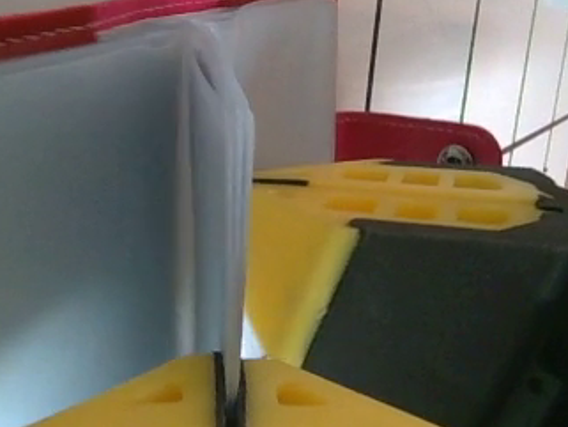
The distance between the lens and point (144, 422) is 7.4 cm.
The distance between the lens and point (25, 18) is 10.7 cm.
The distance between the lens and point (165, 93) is 13.1 cm.
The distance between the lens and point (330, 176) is 15.5 cm.
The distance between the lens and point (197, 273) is 14.8 cm.
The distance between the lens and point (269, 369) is 8.8 cm.
